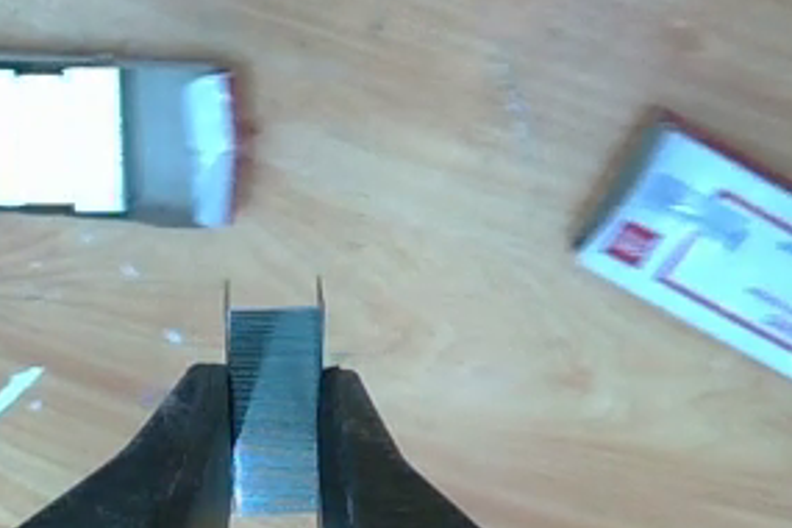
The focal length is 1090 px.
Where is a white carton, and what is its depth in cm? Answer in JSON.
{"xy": [698, 234], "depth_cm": 25.3}
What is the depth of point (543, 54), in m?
0.253
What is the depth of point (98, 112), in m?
0.257
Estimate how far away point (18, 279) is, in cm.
28.5
